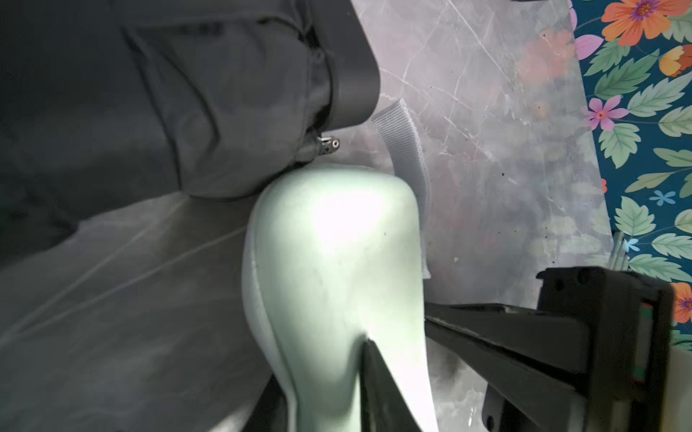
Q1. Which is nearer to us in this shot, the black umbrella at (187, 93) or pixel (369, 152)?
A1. black umbrella at (187, 93)

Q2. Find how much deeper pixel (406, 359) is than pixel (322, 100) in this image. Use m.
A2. 0.04

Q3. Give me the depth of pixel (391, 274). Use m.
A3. 0.10

